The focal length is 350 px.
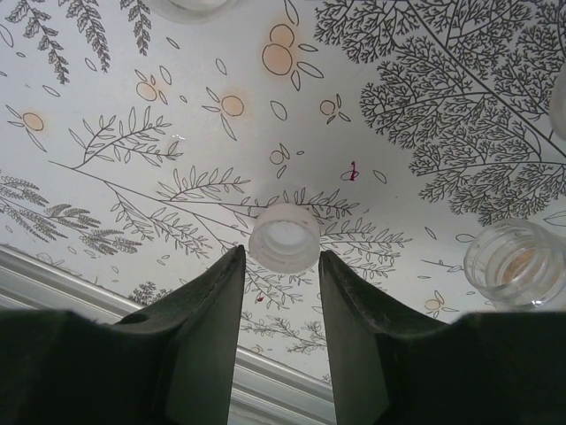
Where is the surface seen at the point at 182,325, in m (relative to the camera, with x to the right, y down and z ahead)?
(-0.020, 0.022, 0.068)

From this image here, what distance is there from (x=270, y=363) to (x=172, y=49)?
0.623 ft

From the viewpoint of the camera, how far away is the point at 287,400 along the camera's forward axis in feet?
0.82

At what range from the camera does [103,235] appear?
180mm

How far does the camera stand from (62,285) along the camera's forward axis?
0.688ft

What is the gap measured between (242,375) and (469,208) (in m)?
0.18

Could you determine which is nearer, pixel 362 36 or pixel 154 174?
pixel 362 36

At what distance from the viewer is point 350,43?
0.12 meters

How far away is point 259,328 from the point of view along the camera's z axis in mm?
205

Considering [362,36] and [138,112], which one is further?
[138,112]

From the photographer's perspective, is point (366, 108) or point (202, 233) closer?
point (366, 108)

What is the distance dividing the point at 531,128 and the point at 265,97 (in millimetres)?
96

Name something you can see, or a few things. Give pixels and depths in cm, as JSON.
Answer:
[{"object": "white bottle cap", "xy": [284, 236], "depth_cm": 15.1}]

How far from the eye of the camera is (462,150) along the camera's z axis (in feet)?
0.43

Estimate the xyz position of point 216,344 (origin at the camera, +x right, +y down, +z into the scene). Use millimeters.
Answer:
(-18, 34, 89)

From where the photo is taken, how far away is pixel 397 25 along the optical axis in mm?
110

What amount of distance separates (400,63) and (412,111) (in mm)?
18

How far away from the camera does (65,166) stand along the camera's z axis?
0.16 m
